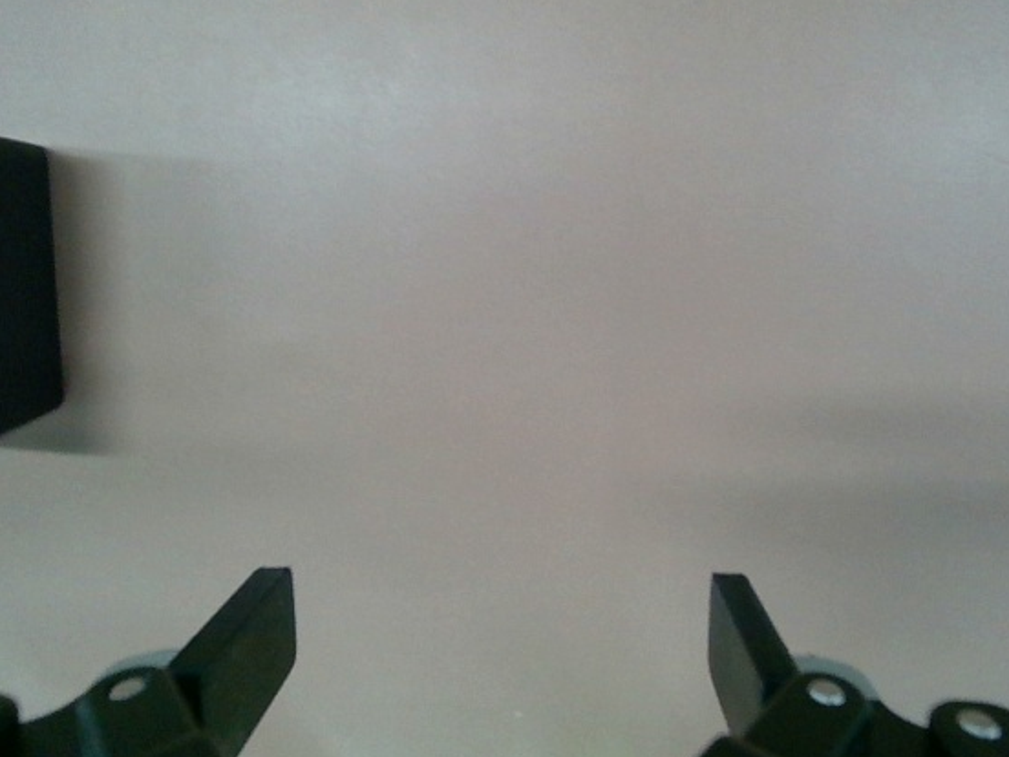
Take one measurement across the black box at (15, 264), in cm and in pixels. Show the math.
Actual span ≈ 22.3 cm
Opposite edges: (15, 141), (15, 426)
Span in the image = 426 - 141 = 285 px
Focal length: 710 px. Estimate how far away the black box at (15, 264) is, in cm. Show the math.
Depth = focal length × actual span / span in the image = 710 × 22.3 / 285 = 55.6 cm
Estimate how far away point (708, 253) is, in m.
0.545
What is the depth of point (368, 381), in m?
0.586
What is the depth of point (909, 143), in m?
0.521
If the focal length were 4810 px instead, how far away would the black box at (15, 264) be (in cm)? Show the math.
Depth = focal length × actual span / span in the image = 4810 × 22.3 / 285 = 376.4 cm
